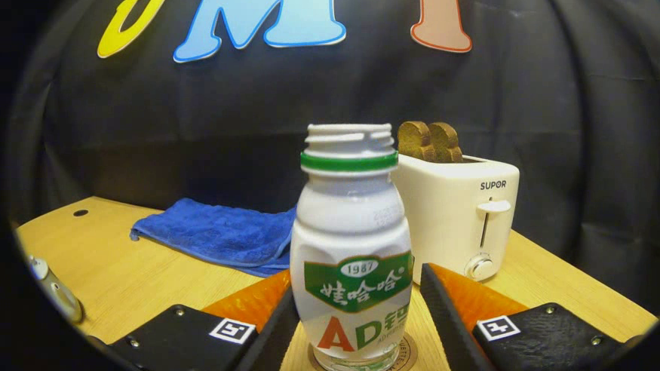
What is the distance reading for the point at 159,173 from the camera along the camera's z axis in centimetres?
44.5

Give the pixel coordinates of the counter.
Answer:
[127,280]

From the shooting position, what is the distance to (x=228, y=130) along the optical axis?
404 millimetres

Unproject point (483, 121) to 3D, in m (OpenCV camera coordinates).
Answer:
(0.305, -0.142, 0.397)

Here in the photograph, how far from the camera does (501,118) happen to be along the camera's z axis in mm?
390

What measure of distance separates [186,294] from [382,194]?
10.90 inches

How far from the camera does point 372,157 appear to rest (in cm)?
8.6

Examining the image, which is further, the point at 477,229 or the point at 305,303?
the point at 477,229

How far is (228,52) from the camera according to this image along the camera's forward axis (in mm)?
355

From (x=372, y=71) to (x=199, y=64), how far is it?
0.33 metres

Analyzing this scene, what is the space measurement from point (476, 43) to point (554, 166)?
0.35 m

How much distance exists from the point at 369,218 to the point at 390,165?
0.079 ft

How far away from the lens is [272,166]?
42.6cm

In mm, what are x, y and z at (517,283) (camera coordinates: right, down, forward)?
(229, 152, 213)

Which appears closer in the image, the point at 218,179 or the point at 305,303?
the point at 305,303

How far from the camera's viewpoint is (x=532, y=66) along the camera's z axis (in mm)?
324

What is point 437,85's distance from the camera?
0.38m

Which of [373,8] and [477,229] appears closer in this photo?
[477,229]
